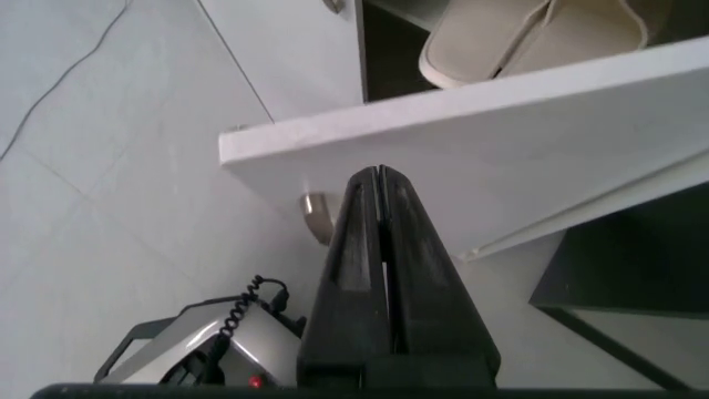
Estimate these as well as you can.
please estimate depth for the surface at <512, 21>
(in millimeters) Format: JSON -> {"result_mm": 386}
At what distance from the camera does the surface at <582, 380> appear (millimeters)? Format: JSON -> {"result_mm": 838}
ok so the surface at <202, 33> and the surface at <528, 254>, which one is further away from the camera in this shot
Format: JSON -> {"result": "surface at <202, 33>"}
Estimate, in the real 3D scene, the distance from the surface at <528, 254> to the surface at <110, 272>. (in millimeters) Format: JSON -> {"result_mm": 1201}
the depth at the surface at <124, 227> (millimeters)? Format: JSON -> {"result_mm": 1102}
